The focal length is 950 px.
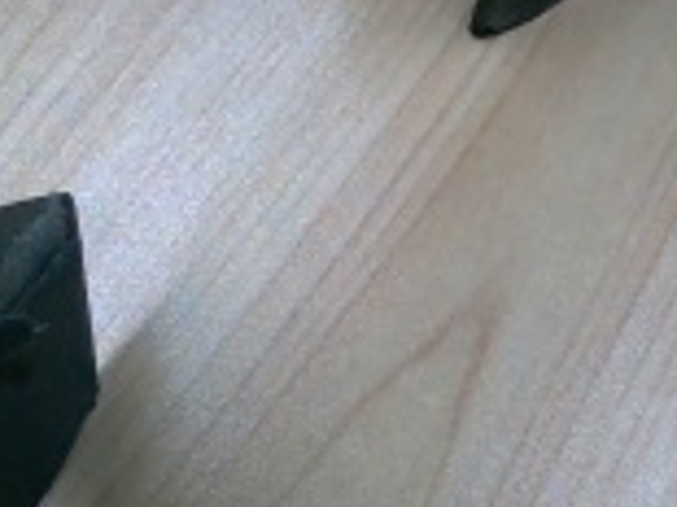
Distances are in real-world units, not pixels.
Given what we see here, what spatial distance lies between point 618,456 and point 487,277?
0.95 inches

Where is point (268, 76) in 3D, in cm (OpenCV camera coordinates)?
(-0.8, -2.2, 11.9)

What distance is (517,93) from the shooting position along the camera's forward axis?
0.117 metres

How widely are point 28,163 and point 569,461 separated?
7.1cm

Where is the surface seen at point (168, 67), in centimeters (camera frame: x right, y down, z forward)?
(-2.1, -2.3, 12.1)

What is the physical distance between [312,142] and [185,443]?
39mm

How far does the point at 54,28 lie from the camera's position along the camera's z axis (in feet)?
0.406

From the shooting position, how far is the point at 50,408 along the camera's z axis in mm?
83

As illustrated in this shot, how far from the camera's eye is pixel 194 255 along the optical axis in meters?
0.109

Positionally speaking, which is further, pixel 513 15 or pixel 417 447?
pixel 513 15

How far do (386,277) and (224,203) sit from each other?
0.021 metres

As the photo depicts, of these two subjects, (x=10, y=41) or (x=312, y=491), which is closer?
(x=312, y=491)

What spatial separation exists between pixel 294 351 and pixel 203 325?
0.011 metres

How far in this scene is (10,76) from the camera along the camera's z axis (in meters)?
0.121

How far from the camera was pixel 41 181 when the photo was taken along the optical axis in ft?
0.374

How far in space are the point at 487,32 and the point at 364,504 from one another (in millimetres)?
60

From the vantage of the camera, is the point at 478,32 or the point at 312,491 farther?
the point at 478,32

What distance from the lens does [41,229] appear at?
8.5 cm

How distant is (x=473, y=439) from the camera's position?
0.098 meters

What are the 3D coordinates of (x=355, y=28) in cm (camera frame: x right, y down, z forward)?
(0.2, -2.9, 12.2)

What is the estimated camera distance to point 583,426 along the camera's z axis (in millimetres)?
98
